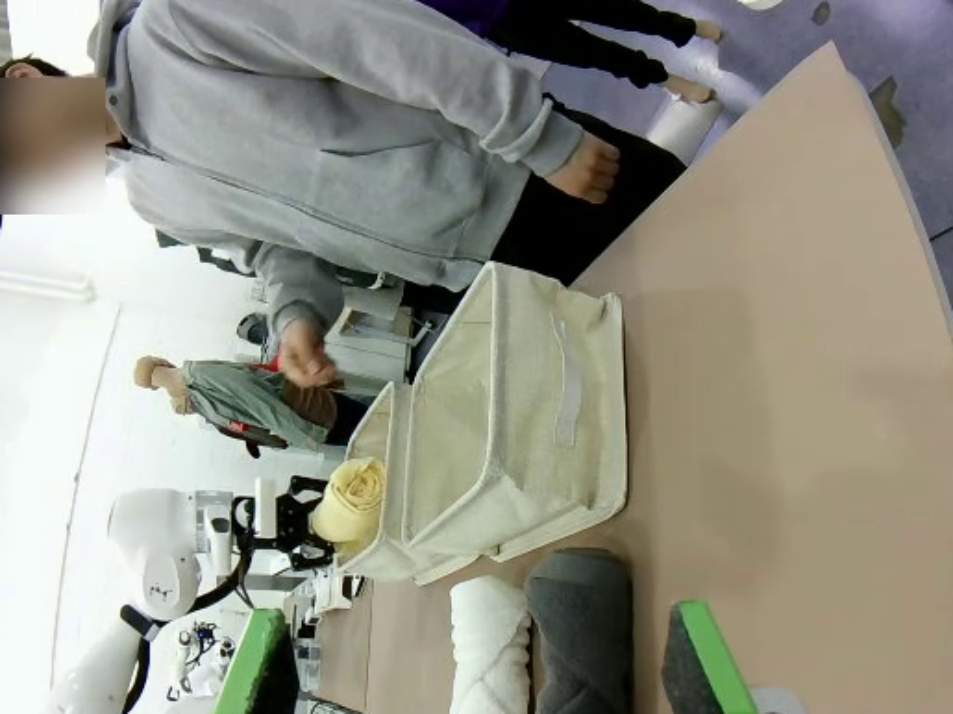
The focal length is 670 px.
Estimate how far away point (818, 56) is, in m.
0.407
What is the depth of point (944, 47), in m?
1.072
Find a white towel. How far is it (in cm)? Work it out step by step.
Location: (493, 685)
Edges: (454, 684), (528, 685)
Span in pixels = √((528 − 454)² + (685 − 684)²) = 74 px
Physical span ≈ 7.3 cm
Depth = focal length × physical span ÷ span in pixels = 670 × 7.3 ÷ 74 = 66.1 cm
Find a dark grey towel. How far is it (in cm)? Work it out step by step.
Location: (578, 590)
Edges: (544, 682), (631, 681)
Span in pixels = √((631 − 544)² + (682 − 681)²) = 87 px
Physical span ≈ 6.8 cm
Depth = focal length × physical span ÷ span in pixels = 670 × 6.8 ÷ 87 = 52.4 cm
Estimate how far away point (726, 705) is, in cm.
10.2
